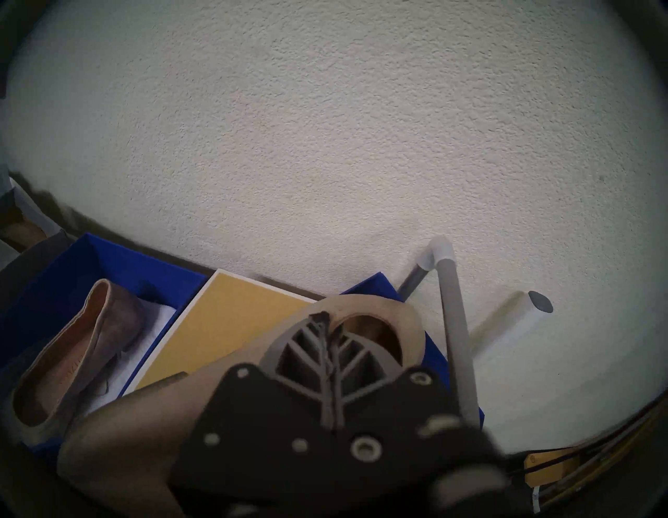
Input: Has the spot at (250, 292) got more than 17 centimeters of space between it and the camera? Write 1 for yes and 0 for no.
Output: 1
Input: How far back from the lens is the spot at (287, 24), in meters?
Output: approximately 0.148 meters
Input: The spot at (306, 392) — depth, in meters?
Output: approximately 0.074 meters
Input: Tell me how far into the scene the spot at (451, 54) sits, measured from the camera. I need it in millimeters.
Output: approximately 142 millimeters
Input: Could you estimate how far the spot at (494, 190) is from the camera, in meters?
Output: approximately 0.194 meters
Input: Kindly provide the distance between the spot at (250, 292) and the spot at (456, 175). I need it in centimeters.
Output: approximately 20.4 centimeters
